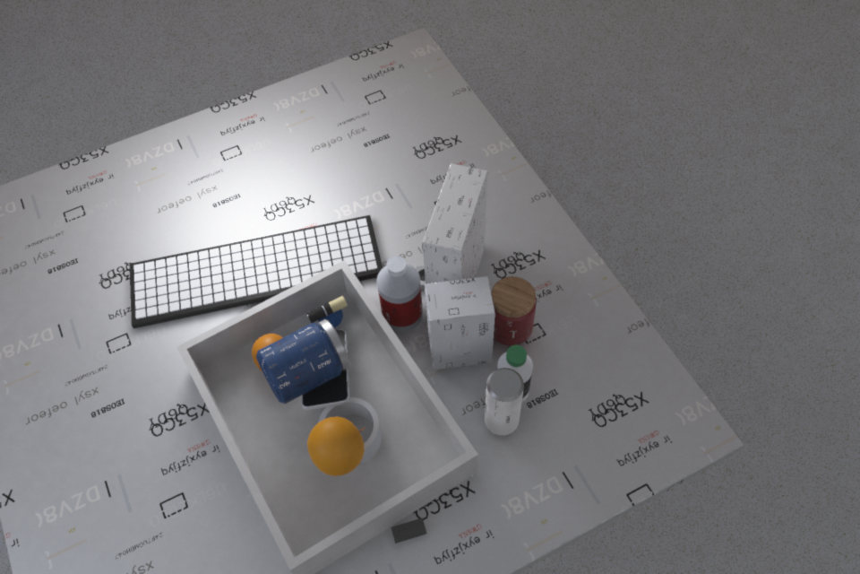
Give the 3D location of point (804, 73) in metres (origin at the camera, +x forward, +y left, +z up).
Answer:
(2.559, -1.183, 0.671)

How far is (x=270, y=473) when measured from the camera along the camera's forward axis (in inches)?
48.33

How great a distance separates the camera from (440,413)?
119.3 centimetres

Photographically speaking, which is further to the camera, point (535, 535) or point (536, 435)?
point (536, 435)

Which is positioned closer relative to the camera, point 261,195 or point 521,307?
point 521,307

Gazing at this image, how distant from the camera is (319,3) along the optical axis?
2.824m

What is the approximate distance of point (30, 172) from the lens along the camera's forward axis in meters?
2.453

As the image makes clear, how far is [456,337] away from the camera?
123.1cm

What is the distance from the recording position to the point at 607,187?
2.343m

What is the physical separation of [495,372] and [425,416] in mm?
168

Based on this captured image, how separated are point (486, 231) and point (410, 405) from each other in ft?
1.190

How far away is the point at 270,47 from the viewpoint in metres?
2.711

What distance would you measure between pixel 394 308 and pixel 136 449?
457 millimetres

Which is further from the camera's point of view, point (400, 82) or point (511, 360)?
point (400, 82)

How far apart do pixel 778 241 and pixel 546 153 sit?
69.7 cm

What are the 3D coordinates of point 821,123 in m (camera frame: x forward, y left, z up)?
(2.447, -1.180, 0.493)

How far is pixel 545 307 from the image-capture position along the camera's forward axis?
1.370 meters
